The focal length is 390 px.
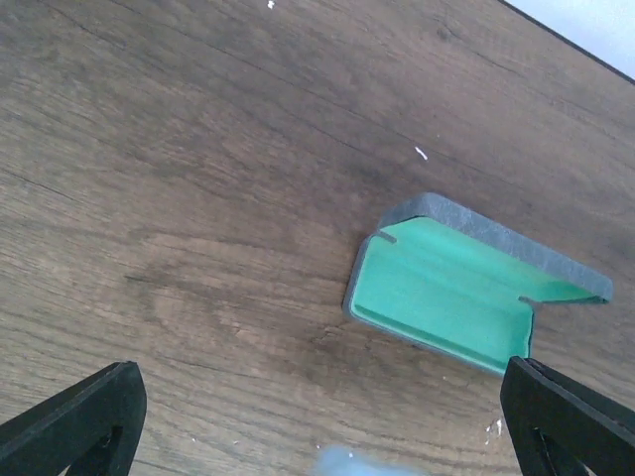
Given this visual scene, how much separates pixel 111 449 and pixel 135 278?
0.588 ft

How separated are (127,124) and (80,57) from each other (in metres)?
0.06

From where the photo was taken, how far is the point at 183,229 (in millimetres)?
262

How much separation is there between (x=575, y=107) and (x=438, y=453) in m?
0.40

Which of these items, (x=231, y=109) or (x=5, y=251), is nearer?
(x=5, y=251)

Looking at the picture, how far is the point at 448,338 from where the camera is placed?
30.6 cm

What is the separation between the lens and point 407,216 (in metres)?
0.24

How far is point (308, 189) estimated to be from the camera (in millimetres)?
300

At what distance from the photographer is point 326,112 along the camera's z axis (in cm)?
32.3

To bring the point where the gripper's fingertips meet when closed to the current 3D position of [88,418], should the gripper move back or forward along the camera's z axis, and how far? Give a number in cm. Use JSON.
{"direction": "back", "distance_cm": 2.1}

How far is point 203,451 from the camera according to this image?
23.3cm

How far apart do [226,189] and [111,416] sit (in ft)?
0.70

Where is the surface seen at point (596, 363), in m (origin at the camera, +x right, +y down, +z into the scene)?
(0.253, 0.112, 0.353)

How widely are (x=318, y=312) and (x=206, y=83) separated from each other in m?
0.19

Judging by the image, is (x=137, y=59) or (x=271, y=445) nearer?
(x=271, y=445)

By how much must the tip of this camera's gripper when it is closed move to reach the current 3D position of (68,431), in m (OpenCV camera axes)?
(-0.045, -0.001, -0.027)

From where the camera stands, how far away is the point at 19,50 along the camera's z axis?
0.26 meters

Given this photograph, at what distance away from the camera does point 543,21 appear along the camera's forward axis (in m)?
0.46

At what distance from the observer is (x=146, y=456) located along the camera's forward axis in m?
0.22

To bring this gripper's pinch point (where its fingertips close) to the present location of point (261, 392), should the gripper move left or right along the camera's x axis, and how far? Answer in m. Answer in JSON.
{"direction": "left", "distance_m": 0.040}

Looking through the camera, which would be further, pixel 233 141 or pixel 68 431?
pixel 233 141

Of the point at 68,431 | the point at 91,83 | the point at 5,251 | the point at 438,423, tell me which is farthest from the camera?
the point at 438,423

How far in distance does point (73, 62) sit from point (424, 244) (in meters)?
0.28

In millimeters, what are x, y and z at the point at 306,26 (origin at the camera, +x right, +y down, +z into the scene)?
(-14, -188, 338)

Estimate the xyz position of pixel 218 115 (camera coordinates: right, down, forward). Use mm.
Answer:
(-77, -94, 291)

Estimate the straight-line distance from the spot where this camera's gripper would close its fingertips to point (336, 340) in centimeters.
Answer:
18.7

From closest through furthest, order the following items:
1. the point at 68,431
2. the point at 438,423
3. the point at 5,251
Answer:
the point at 68,431, the point at 5,251, the point at 438,423
